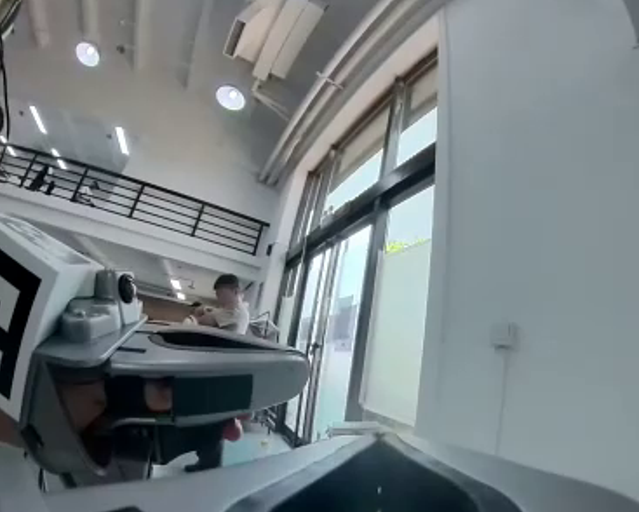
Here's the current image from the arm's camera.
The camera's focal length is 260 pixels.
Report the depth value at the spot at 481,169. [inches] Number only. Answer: 43.2
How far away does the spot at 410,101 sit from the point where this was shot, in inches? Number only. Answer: 119.2
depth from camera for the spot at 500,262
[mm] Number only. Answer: 842
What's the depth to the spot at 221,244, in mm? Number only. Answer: 5162
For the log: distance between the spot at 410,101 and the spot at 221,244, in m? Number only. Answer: 4.014
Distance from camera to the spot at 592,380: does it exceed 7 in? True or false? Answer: true
